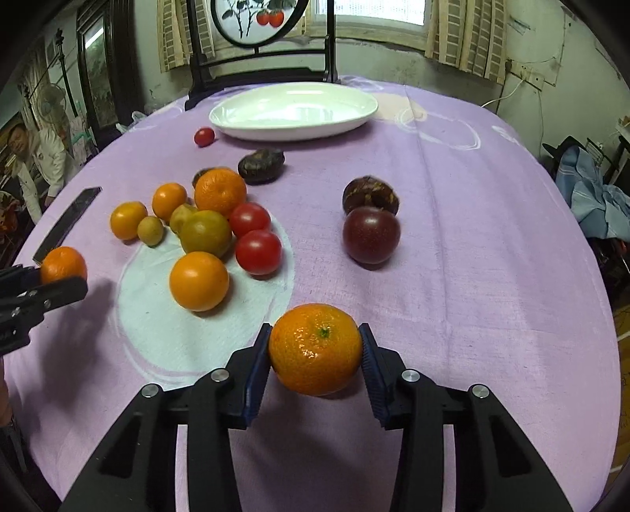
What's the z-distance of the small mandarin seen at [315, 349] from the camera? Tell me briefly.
Roughly 9.2 centimetres.

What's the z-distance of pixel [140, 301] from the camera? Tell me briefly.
Roughly 14.9 centimetres.

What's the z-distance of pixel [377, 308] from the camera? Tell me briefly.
Roughly 14.7 centimetres.

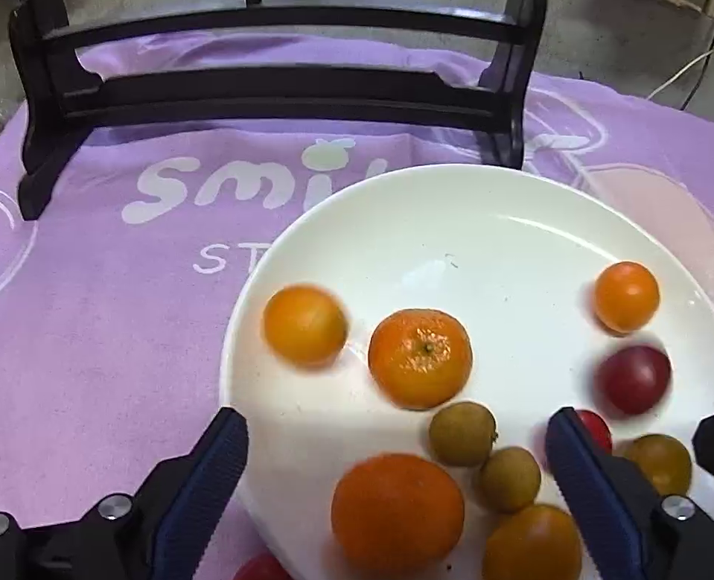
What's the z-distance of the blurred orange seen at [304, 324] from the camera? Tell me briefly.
Roughly 18.4 centimetres.

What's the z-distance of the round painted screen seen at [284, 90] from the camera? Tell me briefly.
Roughly 29.1 centimetres.

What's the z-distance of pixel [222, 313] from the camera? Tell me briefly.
Roughly 22.4 centimetres.

